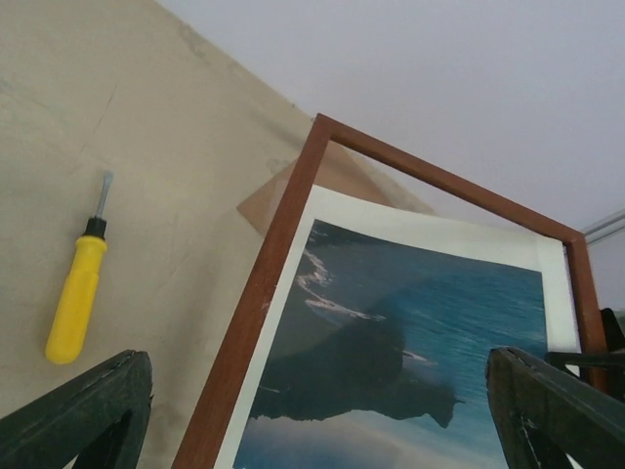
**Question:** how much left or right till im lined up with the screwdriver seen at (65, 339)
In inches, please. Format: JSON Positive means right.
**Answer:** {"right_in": -5.6}

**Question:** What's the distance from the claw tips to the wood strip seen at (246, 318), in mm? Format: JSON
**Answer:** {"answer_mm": 177}

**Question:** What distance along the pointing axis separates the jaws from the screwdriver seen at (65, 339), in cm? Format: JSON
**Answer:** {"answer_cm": 9.5}

